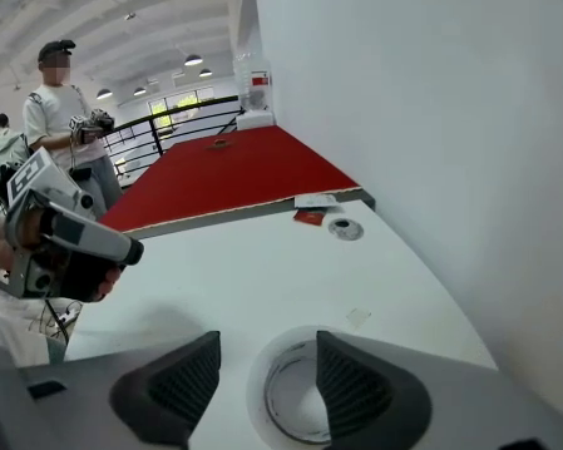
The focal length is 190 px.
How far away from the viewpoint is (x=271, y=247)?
13.07 inches

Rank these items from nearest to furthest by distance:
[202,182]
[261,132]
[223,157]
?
[202,182] < [223,157] < [261,132]

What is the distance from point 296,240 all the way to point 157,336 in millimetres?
272

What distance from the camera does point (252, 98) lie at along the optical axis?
1.386m

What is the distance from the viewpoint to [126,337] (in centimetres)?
18.7

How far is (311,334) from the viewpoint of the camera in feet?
0.670

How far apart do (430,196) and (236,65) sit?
1725mm

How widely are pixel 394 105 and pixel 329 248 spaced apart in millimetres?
326

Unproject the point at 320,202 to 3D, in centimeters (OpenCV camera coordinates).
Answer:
(8.7, -5.1, 42.3)

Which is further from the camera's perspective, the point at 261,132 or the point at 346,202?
the point at 261,132

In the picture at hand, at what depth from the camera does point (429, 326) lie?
19.6 centimetres

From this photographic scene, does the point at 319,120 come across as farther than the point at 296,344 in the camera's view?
Yes

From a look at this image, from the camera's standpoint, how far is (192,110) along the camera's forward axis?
254.1 centimetres

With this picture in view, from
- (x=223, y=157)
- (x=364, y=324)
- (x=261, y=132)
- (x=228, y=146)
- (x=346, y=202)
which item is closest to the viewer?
(x=364, y=324)

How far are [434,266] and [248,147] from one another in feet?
2.911

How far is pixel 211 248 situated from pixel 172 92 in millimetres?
6615

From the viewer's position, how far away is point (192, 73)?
4.401 meters

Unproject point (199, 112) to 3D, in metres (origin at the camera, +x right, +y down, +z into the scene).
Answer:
(-1.147, -1.675, 2.424)

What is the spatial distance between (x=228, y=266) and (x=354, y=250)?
0.214m

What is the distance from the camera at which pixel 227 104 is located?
238.1cm

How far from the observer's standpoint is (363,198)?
464 mm

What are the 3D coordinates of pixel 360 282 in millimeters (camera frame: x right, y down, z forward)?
(117, 83, 262)

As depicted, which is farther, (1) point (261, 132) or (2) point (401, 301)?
(1) point (261, 132)
